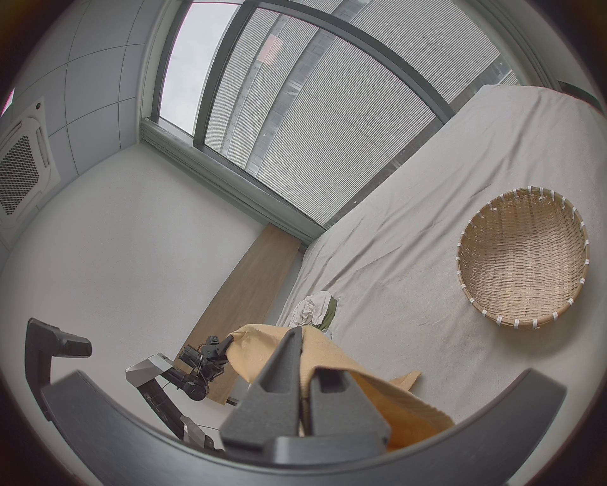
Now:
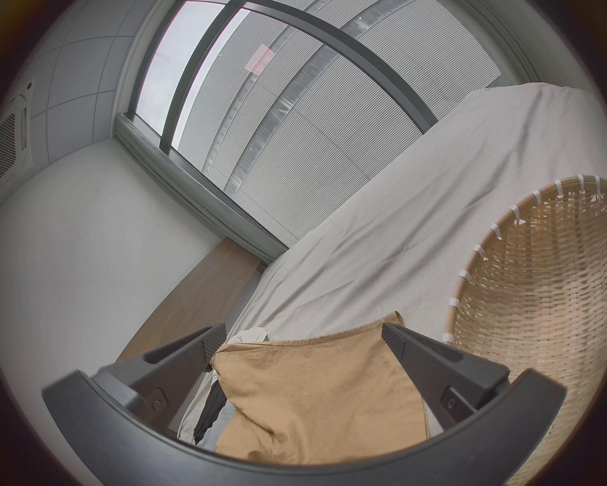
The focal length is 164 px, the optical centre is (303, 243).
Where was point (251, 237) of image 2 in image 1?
[293, 221]
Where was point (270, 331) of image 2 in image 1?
[334, 292]
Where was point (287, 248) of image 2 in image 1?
[324, 227]
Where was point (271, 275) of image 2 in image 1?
[316, 252]
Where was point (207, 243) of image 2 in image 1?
[253, 230]
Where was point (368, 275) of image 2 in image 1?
[411, 241]
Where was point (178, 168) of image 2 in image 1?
[218, 164]
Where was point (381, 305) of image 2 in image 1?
[422, 257]
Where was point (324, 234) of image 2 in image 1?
[365, 214]
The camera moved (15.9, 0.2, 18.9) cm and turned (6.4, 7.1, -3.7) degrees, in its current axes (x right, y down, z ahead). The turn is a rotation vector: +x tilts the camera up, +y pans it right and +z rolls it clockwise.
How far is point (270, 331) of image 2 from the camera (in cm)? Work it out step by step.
In image 1: (334, 292)
Lens distortion: too large to triangulate
Depth: about 55.6 cm
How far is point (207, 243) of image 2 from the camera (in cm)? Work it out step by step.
In image 1: (253, 230)
Lens distortion: too large to triangulate
Depth: about 133.2 cm
